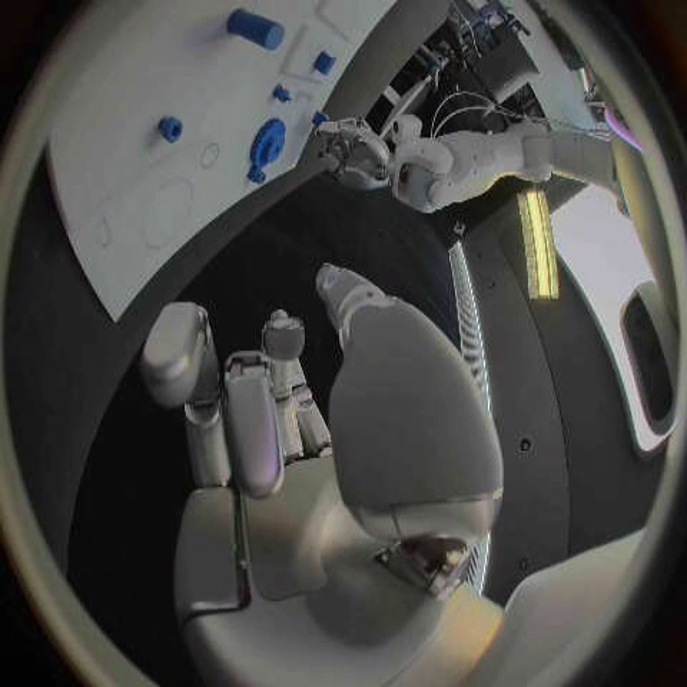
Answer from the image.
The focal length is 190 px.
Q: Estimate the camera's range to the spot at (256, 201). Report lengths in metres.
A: ~0.322 m
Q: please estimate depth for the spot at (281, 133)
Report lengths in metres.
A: ~0.193 m
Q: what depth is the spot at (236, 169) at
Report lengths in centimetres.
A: ~18.8 cm
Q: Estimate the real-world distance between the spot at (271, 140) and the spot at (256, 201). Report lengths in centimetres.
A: ~15.4 cm
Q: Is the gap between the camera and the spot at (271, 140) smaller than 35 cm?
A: Yes
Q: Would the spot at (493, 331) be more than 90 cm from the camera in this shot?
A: Yes
